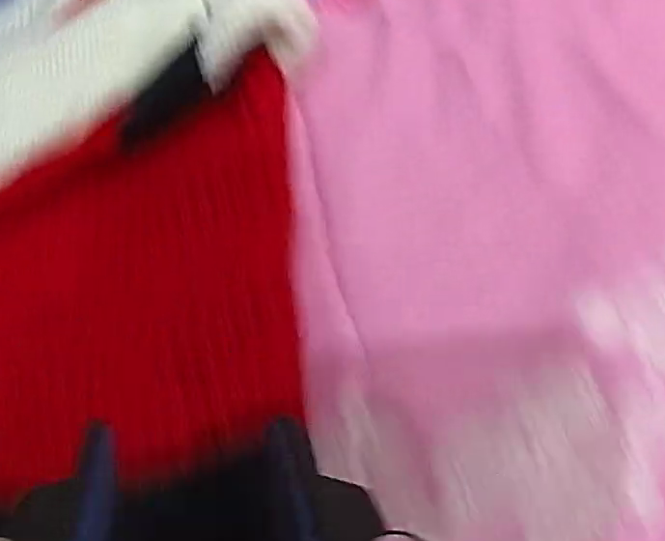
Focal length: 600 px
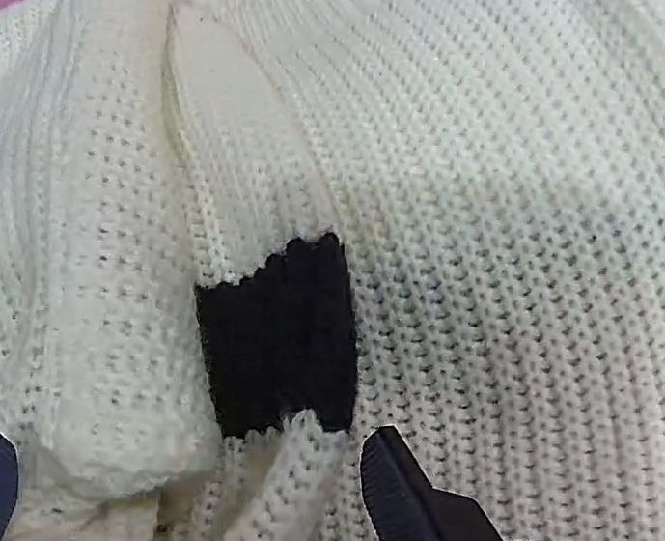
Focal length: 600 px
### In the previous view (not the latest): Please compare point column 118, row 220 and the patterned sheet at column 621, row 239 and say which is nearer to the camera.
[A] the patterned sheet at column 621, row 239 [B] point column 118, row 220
[A] the patterned sheet at column 621, row 239

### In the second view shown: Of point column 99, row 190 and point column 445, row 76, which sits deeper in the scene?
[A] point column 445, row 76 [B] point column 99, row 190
[A] point column 445, row 76

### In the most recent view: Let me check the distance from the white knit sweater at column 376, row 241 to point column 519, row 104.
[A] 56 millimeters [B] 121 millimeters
[A] 56 millimeters

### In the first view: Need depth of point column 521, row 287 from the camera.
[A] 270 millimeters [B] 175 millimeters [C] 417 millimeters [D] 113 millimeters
[B] 175 millimeters

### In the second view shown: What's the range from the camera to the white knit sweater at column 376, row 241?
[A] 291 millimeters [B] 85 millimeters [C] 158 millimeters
[C] 158 millimeters

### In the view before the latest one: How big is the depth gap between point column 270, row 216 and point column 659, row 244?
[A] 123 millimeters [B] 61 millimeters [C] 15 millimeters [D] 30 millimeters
[D] 30 millimeters

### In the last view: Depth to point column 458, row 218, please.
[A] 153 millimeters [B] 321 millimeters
[A] 153 millimeters

